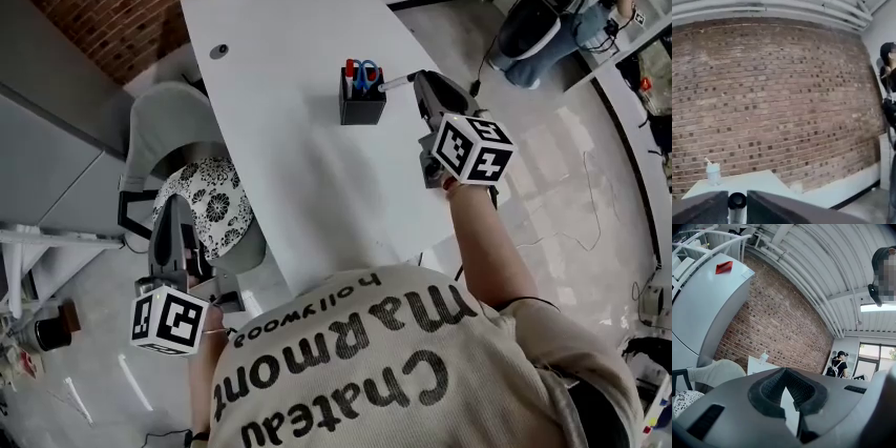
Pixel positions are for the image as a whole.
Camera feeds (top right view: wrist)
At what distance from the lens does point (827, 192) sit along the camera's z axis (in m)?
1.318

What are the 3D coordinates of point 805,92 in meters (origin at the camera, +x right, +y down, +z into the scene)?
(0.242, -0.212, 1.464)

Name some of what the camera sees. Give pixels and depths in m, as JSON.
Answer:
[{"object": "brick wall", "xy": [747, 103], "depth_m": 1.173}]

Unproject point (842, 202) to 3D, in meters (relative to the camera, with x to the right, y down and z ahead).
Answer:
(0.768, 1.015, 1.320)

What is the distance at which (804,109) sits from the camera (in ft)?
4.640

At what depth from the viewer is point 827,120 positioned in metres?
1.512

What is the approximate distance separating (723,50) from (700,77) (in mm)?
402

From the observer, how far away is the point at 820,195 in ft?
4.174

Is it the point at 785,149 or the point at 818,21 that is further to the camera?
the point at 818,21

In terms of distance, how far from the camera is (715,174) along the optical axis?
0.671m

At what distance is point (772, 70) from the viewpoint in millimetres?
1359

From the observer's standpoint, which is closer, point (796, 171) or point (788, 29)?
point (796, 171)

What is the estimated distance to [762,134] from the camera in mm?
1171

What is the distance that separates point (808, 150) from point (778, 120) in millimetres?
448

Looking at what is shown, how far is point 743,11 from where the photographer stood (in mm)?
1344

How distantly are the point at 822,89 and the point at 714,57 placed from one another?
1272 mm

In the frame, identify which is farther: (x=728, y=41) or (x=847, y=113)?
(x=847, y=113)

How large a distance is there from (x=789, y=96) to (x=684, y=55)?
47.65 inches
